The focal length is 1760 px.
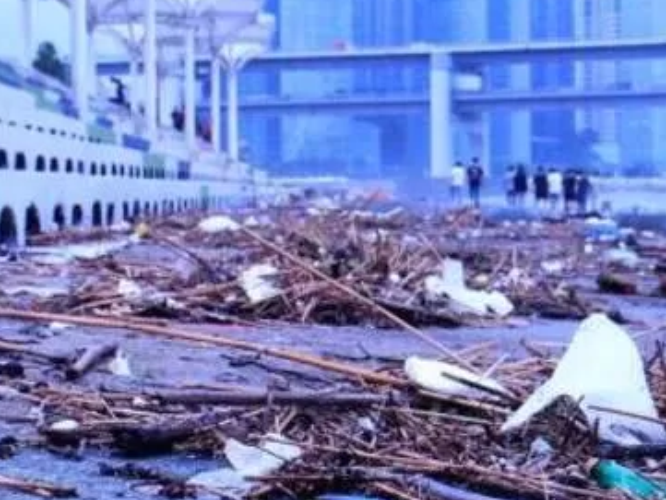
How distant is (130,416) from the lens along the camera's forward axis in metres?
3.48

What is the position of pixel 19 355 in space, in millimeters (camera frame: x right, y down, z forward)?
(-808, 275, 4622)

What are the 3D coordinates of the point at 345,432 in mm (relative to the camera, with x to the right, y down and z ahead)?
(24, 334, 3214)

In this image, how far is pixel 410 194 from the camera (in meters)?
70.3

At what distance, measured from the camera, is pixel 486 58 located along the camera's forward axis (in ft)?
262

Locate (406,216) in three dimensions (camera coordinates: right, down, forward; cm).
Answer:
(87, -38, 2070)

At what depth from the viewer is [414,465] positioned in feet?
9.56

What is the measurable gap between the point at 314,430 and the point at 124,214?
57.7 ft

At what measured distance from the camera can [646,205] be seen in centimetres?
5659

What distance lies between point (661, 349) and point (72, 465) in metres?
1.31

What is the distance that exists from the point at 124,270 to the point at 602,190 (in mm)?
65633

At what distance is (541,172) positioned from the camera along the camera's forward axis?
138ft

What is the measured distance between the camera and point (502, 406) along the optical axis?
3.38 m

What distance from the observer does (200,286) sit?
20.6 feet

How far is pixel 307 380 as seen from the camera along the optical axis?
4.13 meters

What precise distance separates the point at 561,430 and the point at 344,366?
82cm
